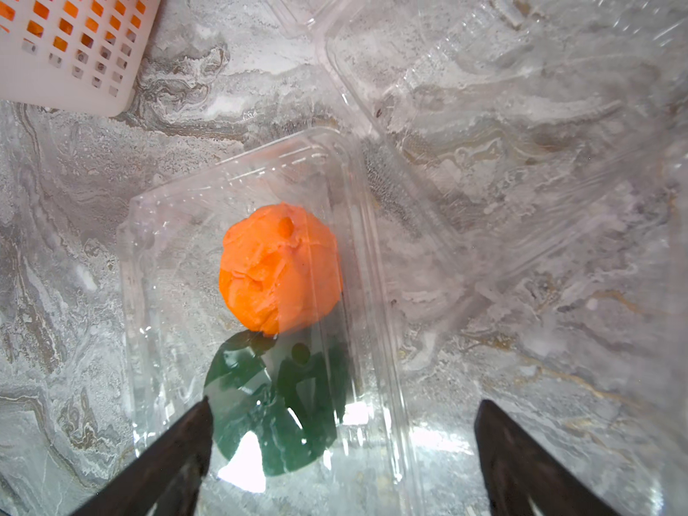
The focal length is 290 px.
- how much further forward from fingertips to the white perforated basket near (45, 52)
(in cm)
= 15.0
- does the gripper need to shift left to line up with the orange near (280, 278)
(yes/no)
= Yes.
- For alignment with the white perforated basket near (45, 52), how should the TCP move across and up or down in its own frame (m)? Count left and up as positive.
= [0.186, 0.112]
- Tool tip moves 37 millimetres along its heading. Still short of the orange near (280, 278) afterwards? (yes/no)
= Yes.
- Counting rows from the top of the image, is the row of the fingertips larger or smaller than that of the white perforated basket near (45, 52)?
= Larger.
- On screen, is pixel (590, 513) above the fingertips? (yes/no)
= No.
